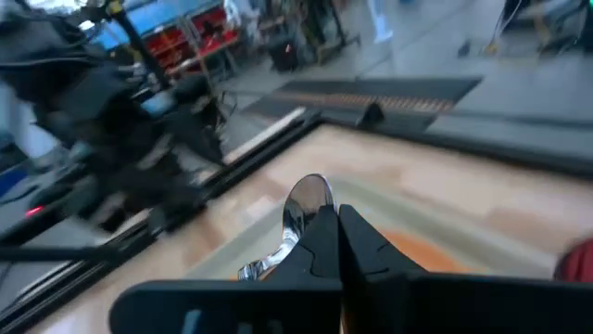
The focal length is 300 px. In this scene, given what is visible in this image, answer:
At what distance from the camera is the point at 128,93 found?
0.970 feet

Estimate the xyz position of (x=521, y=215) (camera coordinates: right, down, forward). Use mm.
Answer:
(232, 50, 320)

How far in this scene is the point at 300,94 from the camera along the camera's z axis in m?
3.897

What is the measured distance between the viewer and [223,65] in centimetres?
526.1

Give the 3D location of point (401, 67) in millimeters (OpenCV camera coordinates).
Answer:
(1090, -1124, 3344)

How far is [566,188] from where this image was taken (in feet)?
1.063

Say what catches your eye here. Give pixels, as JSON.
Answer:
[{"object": "silver bowl", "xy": [309, 200]}]

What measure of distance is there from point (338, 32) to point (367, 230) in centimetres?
536.2

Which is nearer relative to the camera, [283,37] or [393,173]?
[393,173]

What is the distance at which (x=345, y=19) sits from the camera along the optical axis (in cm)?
504.1

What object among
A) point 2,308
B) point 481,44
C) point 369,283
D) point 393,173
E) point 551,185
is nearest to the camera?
point 369,283

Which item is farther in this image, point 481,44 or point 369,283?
point 481,44

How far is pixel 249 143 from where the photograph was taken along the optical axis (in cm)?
76.1

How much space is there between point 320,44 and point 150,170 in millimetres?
5129

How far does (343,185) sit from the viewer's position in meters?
0.482

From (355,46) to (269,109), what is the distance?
194.8cm

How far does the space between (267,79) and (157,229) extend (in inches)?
193.86

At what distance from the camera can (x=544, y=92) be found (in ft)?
6.493
